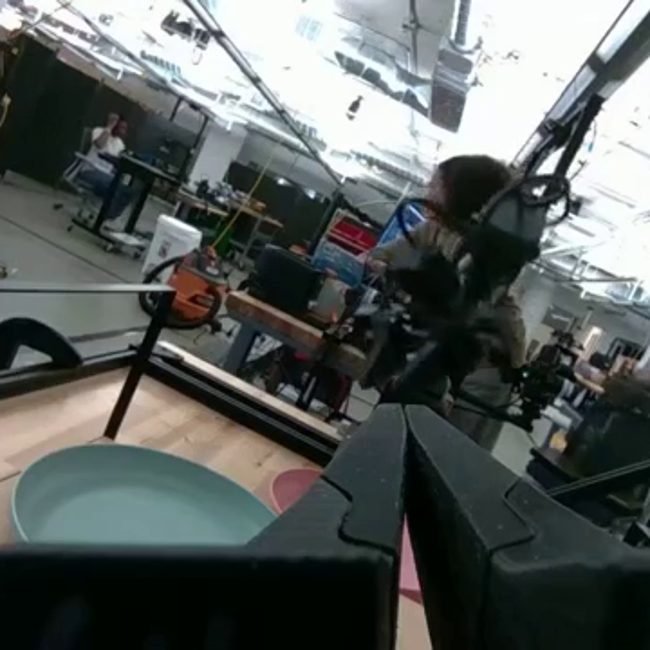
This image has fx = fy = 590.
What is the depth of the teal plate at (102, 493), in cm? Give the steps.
Physical size: about 16.5 cm
Opposite edges: (13, 494), (253, 494)
Apparent size = 253 - 13 = 240 px
Distance from the camera = focal length * physical size / apparent size = 590 * 16.5 / 240 = 40.6 cm
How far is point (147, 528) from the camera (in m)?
0.375
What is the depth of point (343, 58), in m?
4.750
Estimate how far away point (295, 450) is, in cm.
76.8
